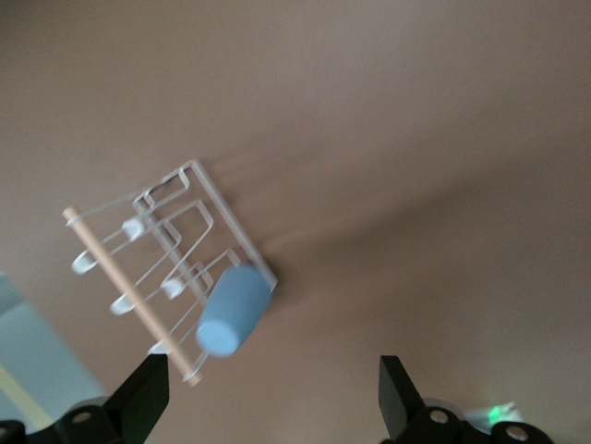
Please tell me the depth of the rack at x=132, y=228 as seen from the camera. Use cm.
about 39.3 centimetres

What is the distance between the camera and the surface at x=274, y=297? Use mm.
about 573 millimetres

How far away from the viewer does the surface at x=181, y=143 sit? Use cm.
about 51.0 centimetres

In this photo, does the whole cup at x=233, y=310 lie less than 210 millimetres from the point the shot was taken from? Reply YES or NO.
NO

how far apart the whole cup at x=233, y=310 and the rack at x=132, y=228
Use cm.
about 15.5 centimetres

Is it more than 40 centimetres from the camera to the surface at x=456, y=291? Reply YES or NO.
YES

